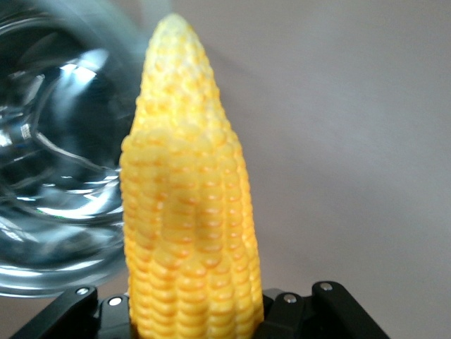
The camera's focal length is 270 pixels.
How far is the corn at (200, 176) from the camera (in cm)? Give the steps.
Actual span ≈ 4.2 cm
Edge pixels: (121, 183), (247, 173)
Apparent span = √((247 − 121)² + (183 − 173)²) = 126 px
Distance from the camera = focal length × actual span / apparent span = 270 × 4.2 / 126 = 9.0 cm
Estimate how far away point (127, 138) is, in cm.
8.7
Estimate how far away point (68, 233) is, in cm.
34.7
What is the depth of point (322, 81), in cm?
29.0
